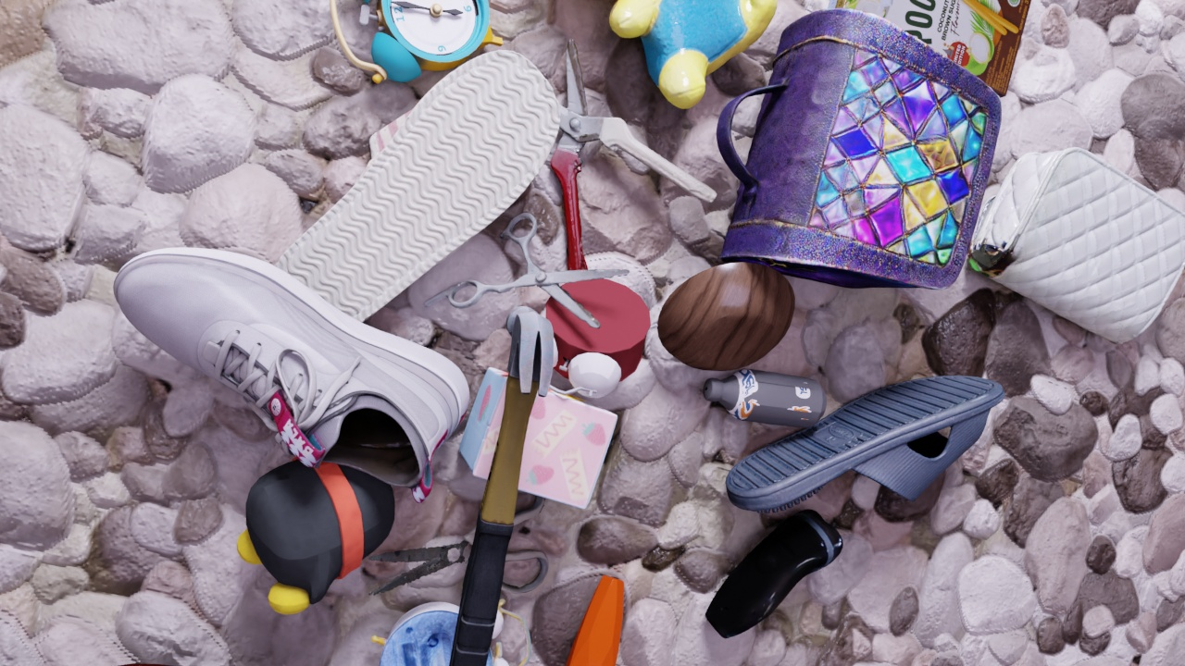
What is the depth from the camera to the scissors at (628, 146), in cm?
70.7
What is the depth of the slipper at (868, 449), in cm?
76.4
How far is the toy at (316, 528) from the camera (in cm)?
63.8
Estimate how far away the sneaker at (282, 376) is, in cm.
59.8
